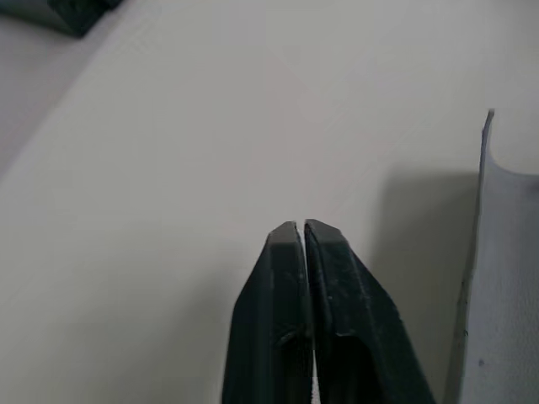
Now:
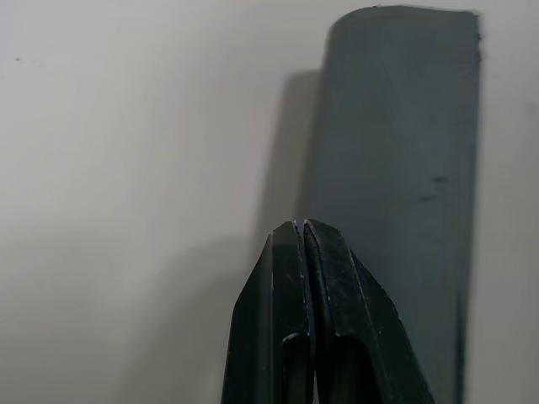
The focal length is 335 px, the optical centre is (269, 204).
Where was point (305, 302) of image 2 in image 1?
on the gripper
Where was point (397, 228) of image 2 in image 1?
out of view
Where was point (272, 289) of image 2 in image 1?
on the gripper
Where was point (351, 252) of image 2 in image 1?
on the gripper
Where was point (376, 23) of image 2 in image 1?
out of view
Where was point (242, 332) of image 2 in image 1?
on the gripper
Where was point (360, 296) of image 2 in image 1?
on the gripper
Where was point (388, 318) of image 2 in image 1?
on the gripper
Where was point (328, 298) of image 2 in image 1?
on the gripper
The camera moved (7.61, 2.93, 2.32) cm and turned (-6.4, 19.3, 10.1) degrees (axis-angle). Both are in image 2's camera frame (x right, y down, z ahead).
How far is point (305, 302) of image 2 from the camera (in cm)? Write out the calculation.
In image 1: it moves with the camera, so can't triangulate
Estimated depth ~ 6.3 cm
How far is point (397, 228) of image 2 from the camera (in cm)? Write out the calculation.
In image 1: out of view, so can't triangulate
Estimated depth ~ 9.4 cm
